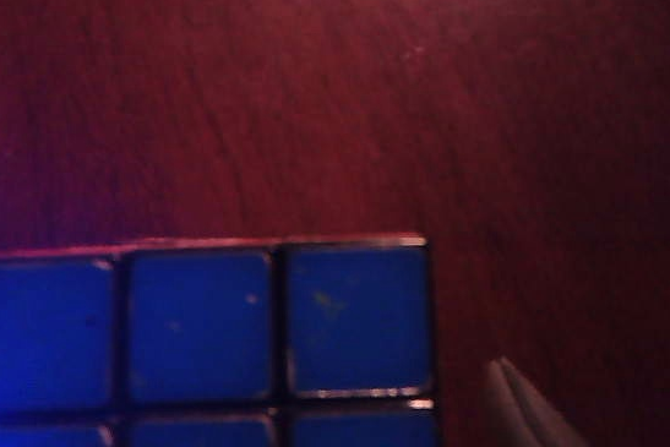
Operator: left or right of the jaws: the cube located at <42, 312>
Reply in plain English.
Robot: With respect to the fingers, the cube located at <42, 312> is located on the left.
